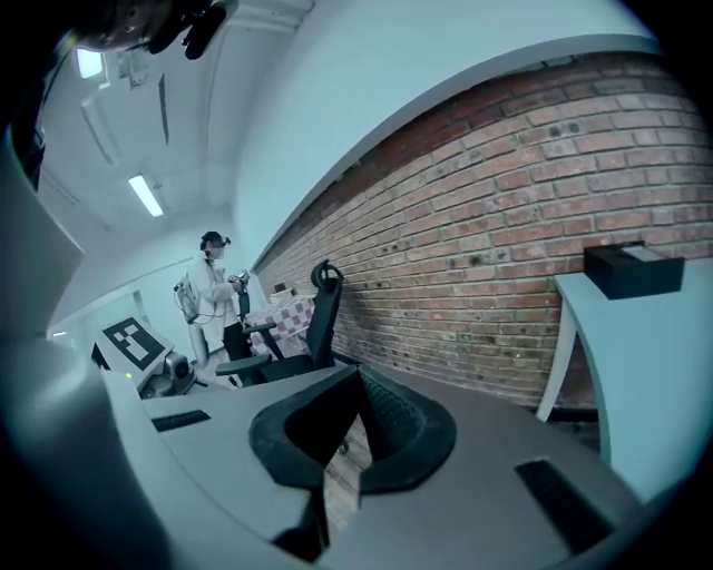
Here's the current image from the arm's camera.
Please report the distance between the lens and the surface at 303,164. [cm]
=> 83.7 cm
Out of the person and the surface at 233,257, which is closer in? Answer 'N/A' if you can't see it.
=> the person
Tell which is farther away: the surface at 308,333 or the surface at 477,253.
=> the surface at 308,333
